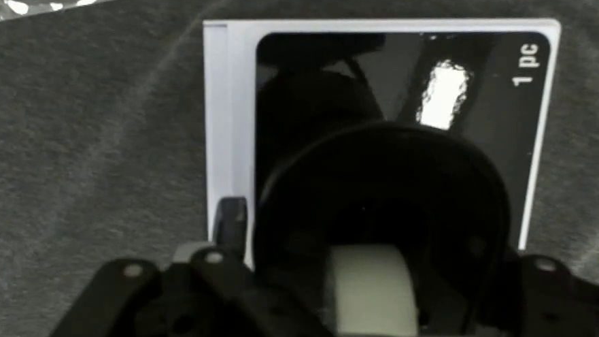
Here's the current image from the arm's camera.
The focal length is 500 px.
depth of the black masking tape dispenser at (385, 184): 13.8 cm.
the surface at (246, 279) depth (from camera): 10.9 cm.
d(the surface at (246, 279), the surface at (219, 75)): 9.2 cm.
straight-line distance the surface at (47, 4) to the black masking tape dispenser at (385, 184): 14.0 cm.
the surface at (313, 329) → the surface at (22, 192) length: 16.0 cm.
